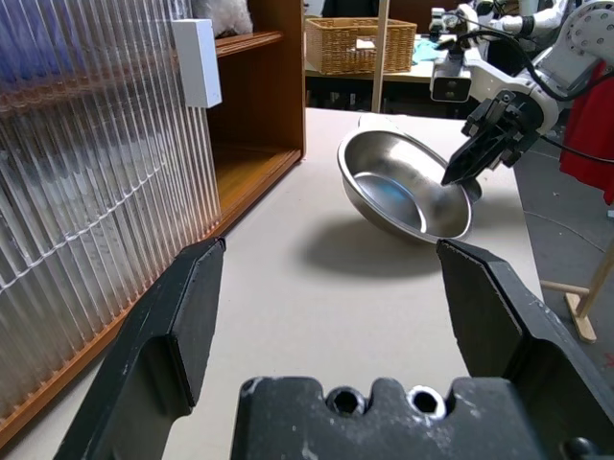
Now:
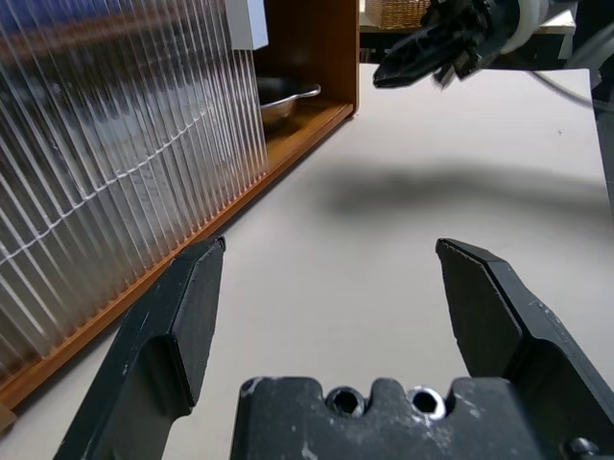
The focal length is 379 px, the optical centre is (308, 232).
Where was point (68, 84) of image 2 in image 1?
[16, 149]
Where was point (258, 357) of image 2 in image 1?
[217, 419]
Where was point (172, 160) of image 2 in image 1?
[124, 216]
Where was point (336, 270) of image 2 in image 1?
[291, 321]
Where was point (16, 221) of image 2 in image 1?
out of view
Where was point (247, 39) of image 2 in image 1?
[202, 98]
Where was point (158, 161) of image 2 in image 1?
[110, 218]
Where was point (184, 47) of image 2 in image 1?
[139, 107]
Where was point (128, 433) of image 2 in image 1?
on the gripper
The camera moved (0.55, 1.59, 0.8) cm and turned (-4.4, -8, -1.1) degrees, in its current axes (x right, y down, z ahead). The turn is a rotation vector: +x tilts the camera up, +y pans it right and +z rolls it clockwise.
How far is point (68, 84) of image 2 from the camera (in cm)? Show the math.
Match in image 1: (16, 149)
Lens distortion: small
Corrected for the turn = (16, 149) rotated by (4.4, 8, 1.1) degrees = (90, 122)
Shift in y = 122 - 84 = 38 px
Pixels from centre = 122 - 232 = -110 px
Depth = (focal length * move down - pixels from centre * move ahead) / shift = (379 * 1.59 - (-110) * 0.8) / 38 = (602.61 - (-88)) / 38 = 690.61 / 38 = 18.2 cm
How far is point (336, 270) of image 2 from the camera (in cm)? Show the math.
Match in image 1: (291, 321)
Lens distortion: small
Corrected for the turn = (291, 321) rotated by (4.4, 8, 1.1) degrees = (343, 291)
Shift in y = 291 - 270 = 21 px
Pixels from centre = 291 - 232 = 59 px
Depth = (focal length * move down - pixels from centre * move ahead) / shift = (379 * 1.59 - 59 * 0.8) / 21 = (602.61 - 47.2) / 21 = 555.41 / 21 = 26.4 cm
